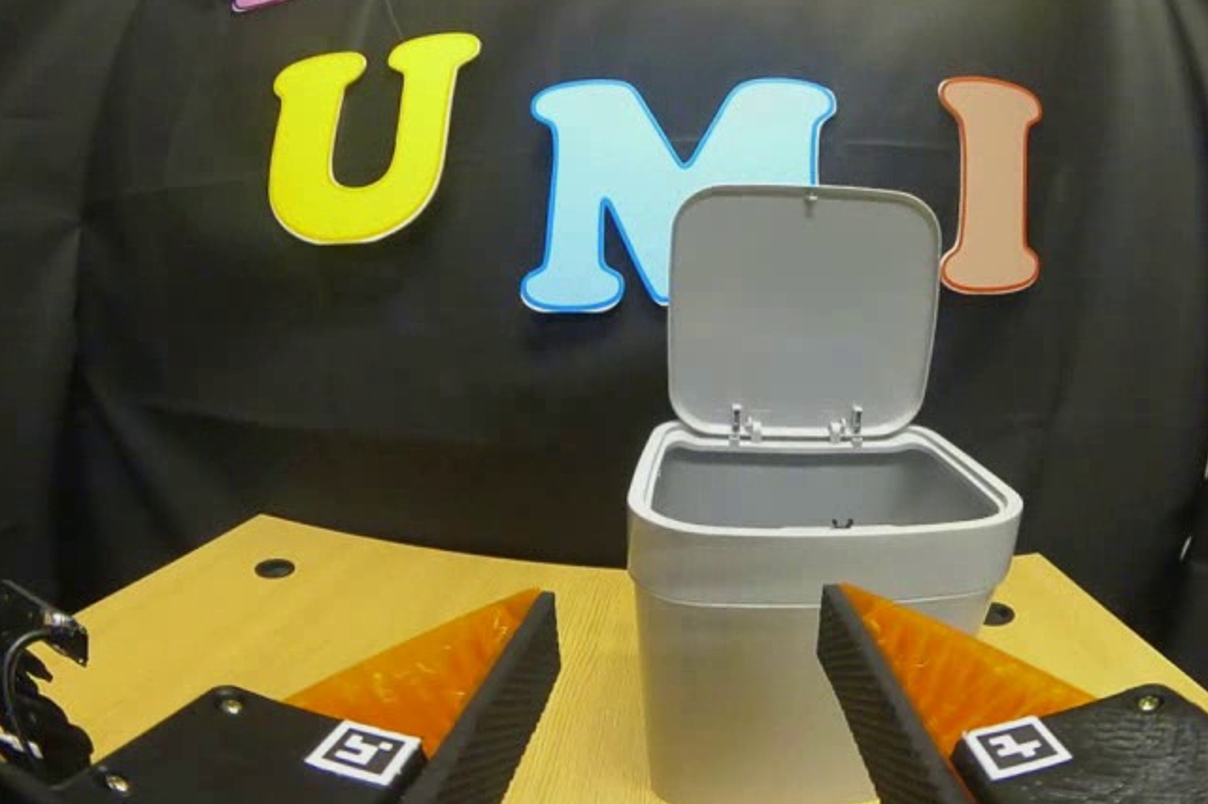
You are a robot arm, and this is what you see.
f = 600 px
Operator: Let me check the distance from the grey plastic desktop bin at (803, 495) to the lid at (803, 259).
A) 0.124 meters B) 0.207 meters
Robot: B
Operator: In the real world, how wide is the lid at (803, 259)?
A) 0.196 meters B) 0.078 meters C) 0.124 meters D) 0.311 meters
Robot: A
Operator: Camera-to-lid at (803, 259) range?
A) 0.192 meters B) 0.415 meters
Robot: B
